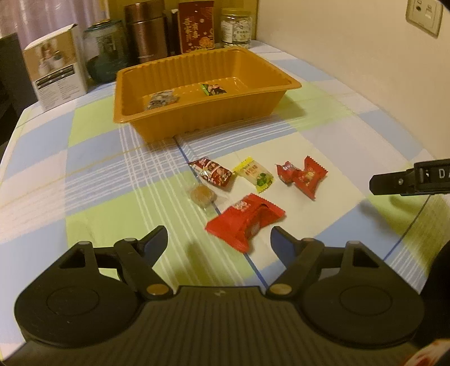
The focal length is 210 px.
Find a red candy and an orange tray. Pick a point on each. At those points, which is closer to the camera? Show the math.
Red candy: pixel (286, 172), depth ≈ 22.9 cm
Orange tray: pixel (161, 75), depth ≈ 37.2 cm
Compare the depths: 22.9 < 37.2
Closer: red candy
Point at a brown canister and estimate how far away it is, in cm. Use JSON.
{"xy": [146, 20], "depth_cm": 39.1}
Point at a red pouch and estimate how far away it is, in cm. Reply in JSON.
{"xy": [306, 179], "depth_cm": 22.2}
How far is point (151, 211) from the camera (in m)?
0.220
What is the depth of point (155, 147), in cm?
28.7
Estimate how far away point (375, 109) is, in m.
0.377
